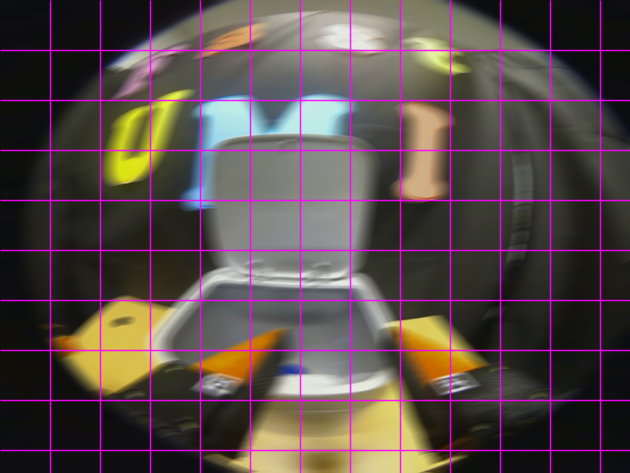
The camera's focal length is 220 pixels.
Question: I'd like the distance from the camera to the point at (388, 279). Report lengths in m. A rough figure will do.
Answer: 0.51 m or so.

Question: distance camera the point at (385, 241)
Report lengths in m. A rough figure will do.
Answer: I'd estimate 0.48 m.

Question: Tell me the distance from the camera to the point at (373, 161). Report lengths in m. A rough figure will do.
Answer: I'd estimate 0.42 m.

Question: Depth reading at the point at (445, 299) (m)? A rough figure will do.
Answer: Estimated at 0.53 m.

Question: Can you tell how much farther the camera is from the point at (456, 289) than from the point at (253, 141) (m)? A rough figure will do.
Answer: About 0.32 m further away.

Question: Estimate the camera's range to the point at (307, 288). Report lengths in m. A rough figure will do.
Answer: Looks like 0.26 m.

